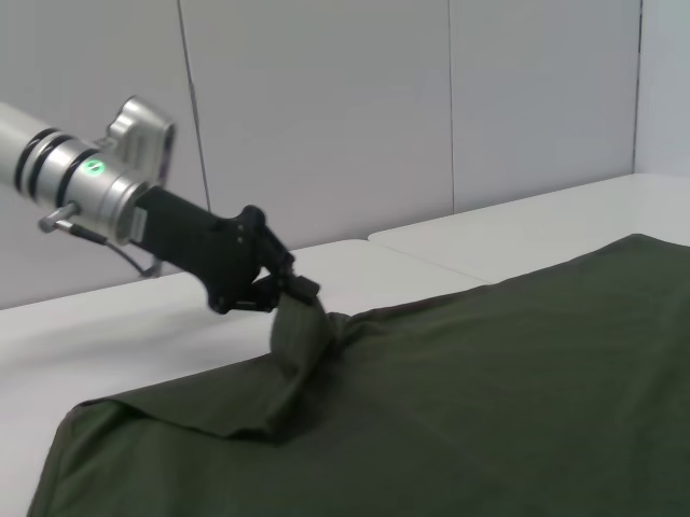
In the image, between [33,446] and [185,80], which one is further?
[185,80]

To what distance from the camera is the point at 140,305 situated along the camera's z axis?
707mm

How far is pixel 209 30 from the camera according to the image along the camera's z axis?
76.8cm

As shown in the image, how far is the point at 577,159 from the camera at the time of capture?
1097 mm

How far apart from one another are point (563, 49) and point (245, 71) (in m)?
0.519

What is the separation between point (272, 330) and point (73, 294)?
0.367 metres

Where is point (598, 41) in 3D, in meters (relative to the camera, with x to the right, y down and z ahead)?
(0.394, -0.348, 1.051)

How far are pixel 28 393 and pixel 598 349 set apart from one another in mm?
442

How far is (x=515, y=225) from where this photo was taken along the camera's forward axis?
0.896 meters

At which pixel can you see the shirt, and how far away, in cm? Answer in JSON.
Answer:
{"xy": [485, 387], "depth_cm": 44.7}

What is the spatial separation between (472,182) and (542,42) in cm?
23.6

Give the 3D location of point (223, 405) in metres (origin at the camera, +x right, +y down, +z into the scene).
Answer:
(-0.088, 0.101, 0.451)

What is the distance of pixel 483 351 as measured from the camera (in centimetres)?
50.2

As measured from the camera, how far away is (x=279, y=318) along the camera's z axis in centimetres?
49.8

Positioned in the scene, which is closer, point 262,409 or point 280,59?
point 262,409

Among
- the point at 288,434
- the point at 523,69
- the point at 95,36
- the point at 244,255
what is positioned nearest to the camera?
the point at 288,434

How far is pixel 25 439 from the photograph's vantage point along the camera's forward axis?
17.79 inches

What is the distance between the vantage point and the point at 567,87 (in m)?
1.048
